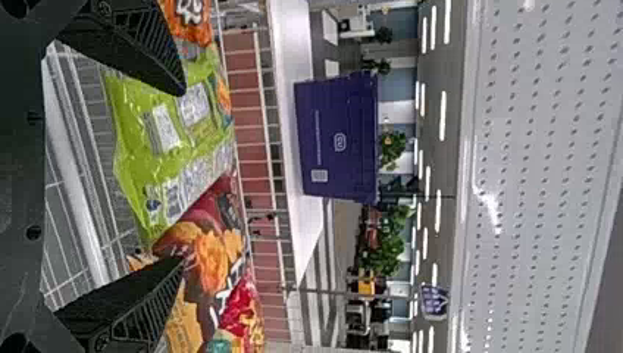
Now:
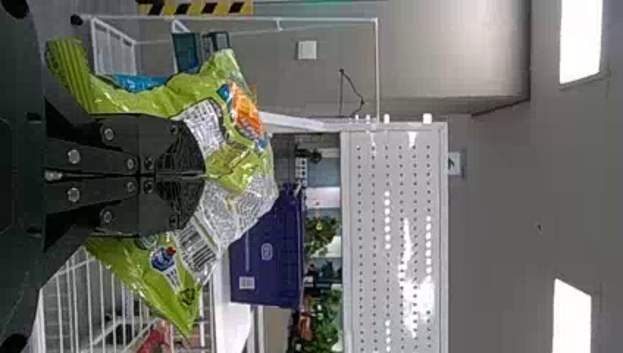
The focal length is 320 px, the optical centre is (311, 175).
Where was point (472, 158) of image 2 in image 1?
hidden
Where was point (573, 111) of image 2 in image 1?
out of view
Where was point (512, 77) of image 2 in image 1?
out of view
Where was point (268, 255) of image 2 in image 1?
[341, 145]
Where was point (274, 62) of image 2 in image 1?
out of view
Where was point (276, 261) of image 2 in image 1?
[350, 151]
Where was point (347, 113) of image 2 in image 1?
out of view
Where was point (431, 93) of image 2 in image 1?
out of view
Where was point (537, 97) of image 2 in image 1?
out of view
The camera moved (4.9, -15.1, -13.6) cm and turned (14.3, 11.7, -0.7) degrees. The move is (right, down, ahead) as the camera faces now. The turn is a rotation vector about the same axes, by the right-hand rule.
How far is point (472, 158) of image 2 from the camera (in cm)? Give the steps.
Match in image 1: hidden, so can't triangulate
Depth by eye ≈ 301.6 cm
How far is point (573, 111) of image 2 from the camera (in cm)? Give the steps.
Match in image 1: out of view, so can't triangulate
Depth by eye ≈ 182.1 cm
